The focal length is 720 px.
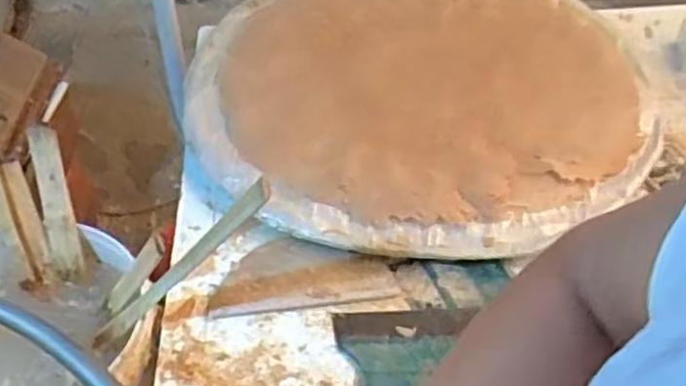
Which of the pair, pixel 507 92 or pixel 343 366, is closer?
pixel 343 366

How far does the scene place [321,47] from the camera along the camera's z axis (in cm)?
114.3

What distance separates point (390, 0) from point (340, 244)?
1.704 feet

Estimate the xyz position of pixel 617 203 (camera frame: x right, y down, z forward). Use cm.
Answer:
(33.7, 1.3, 88.2)

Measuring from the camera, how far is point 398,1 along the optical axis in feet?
3.93

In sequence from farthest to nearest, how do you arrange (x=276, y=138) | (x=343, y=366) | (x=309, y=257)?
(x=276, y=138), (x=309, y=257), (x=343, y=366)

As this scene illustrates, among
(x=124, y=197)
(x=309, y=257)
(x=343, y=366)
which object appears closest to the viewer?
(x=343, y=366)

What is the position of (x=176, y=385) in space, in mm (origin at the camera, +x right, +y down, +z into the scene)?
(-172, 198, 747)

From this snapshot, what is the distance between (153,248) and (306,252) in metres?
0.17

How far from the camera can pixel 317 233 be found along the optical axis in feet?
2.85

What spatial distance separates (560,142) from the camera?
945 mm

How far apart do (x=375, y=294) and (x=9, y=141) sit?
896mm

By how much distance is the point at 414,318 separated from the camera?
80.1 centimetres

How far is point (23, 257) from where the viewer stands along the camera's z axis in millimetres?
887

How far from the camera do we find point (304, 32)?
3.805ft

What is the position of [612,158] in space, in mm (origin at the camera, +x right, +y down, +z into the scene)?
(355, -45, 946)

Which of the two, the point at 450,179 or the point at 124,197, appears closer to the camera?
the point at 450,179

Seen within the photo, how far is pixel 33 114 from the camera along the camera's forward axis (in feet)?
4.65

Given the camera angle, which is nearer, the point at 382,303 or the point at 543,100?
the point at 382,303

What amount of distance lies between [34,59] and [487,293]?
106.1 cm

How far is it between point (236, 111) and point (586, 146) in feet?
1.58

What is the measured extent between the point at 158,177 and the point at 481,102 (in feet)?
3.71

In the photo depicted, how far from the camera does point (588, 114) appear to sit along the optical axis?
39.36 inches
